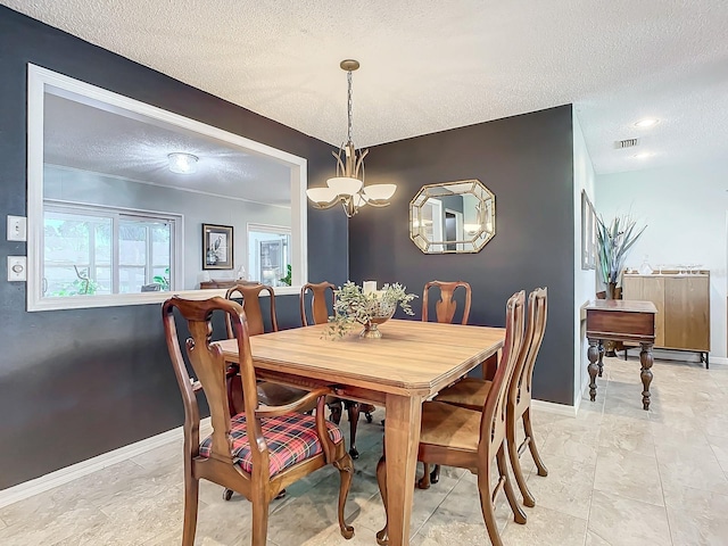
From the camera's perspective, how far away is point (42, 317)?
2.14 m

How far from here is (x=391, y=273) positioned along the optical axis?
4219 mm

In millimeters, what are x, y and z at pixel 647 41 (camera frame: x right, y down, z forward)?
(1675, -1366, 2324)

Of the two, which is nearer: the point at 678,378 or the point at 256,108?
the point at 256,108

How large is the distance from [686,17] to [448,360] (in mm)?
2249

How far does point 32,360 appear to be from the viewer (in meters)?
2.10

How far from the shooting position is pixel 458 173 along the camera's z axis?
3768mm

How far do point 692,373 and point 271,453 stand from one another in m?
4.80

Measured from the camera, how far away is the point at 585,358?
13.0ft

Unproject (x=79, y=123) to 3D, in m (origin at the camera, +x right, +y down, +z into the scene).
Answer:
(-2.50, -1.31, 3.46)

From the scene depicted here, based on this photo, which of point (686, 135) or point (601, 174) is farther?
point (601, 174)

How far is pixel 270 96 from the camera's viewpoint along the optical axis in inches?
119

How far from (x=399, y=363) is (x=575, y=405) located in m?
2.30

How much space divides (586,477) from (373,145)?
3471 millimetres

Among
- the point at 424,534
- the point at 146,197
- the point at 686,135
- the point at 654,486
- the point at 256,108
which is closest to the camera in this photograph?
the point at 424,534

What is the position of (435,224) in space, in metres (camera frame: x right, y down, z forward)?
(0.71, -0.48, 3.94)

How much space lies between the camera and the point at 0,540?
170 cm

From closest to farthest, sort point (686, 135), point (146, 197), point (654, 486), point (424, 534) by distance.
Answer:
point (424, 534) → point (654, 486) → point (686, 135) → point (146, 197)

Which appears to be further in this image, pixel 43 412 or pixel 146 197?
pixel 146 197

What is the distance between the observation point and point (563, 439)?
8.77ft

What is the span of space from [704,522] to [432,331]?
1525mm

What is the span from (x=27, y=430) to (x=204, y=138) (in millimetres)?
2167

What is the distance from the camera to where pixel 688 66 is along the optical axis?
261 centimetres
